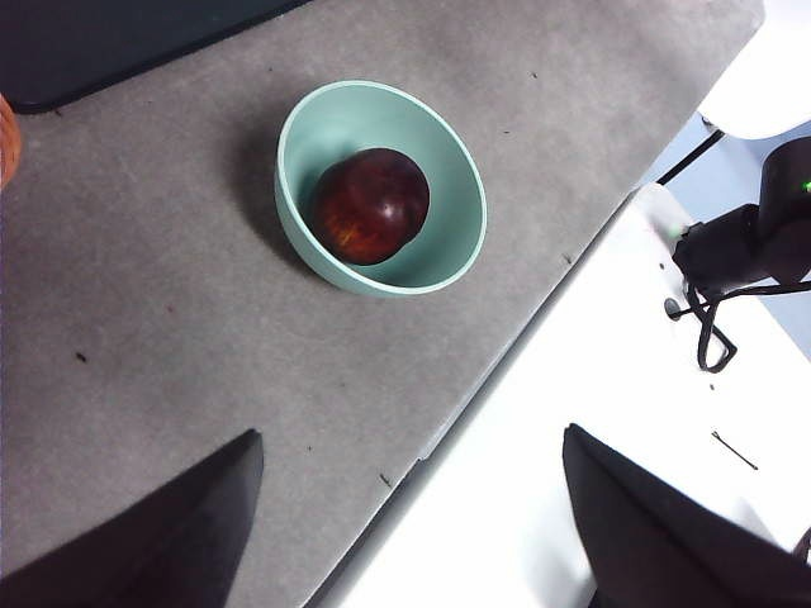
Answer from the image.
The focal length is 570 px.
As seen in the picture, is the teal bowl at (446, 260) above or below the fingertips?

above

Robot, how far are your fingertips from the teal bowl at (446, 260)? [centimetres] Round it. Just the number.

21

